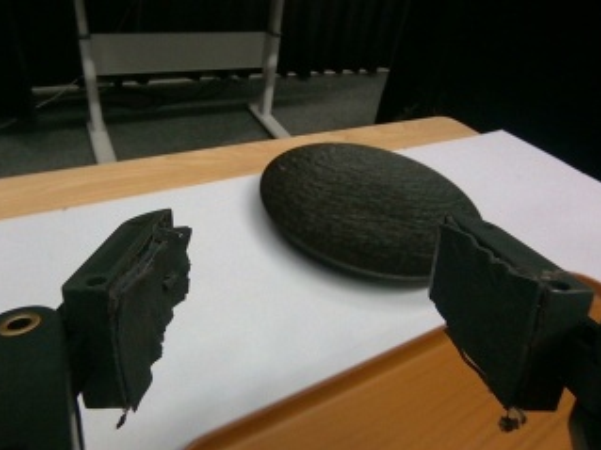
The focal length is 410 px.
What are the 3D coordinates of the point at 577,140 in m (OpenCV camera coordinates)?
(0.703, -0.216, 1.096)

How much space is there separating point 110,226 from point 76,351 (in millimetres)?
294

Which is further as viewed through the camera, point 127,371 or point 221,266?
point 221,266

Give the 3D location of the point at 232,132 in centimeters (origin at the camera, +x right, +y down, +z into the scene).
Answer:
(-30.4, -41.0, 180.3)

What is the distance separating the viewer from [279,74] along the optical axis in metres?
2.358

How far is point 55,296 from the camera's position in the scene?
26.9 centimetres

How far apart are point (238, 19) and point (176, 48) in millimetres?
511

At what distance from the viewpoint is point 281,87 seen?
2277 millimetres

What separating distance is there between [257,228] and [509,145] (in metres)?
0.421

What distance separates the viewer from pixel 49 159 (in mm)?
1471

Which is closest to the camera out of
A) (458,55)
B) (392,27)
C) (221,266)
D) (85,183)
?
(221,266)

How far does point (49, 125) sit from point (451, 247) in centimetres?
196.0

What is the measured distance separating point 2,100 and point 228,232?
145.0cm

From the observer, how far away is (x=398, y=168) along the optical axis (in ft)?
1.492

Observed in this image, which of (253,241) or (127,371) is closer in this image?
(127,371)

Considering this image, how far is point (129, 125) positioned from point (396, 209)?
1604 mm

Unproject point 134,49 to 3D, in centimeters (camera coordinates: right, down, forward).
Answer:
(-64.7, -68.4, 154.4)

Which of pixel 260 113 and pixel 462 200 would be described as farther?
pixel 260 113

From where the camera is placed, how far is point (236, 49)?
1.750 metres

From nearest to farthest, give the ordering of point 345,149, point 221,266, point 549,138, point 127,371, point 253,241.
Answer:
point 127,371
point 221,266
point 253,241
point 345,149
point 549,138

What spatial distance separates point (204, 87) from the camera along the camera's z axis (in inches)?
83.83

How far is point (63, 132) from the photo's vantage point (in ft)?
5.325

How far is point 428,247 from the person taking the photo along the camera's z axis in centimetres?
37.0
